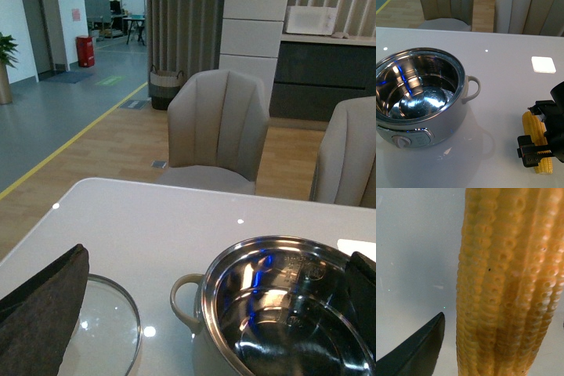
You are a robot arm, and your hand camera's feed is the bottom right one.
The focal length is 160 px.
**Required end-effector translation to the corn near (503, 286)? No need to be exact. Say it as you would aloud.**
zero centimetres to the left, four centimetres up, three centimetres back

